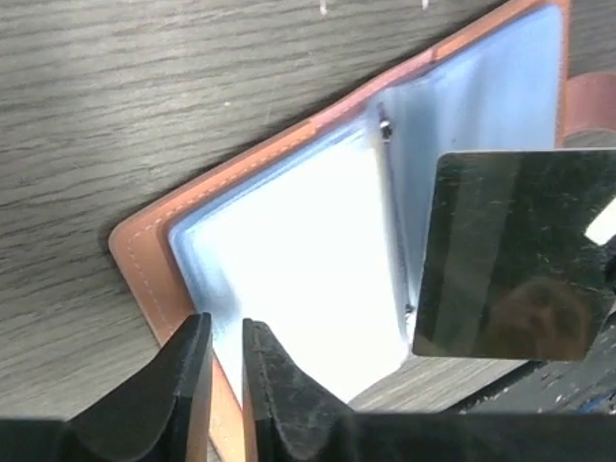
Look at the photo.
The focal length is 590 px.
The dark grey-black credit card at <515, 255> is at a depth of 17 cm.
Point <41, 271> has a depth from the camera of 12 cm.
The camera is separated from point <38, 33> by 11 cm.
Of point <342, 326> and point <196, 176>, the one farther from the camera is point <342, 326>.
